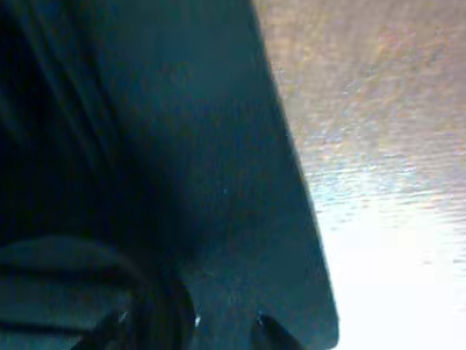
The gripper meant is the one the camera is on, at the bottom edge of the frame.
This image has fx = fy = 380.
**Question:** Does the ray from the fingers go within 30 mm of the black fabric seen at (44,111)?
A: No B: Yes
**Answer:** A: No

**Question:** how far forward must the claw go to be level with the black fabric seen at (44,111)
A: 467 mm B: 115 mm C: 57 mm D: 232 mm
**Answer:** C: 57 mm

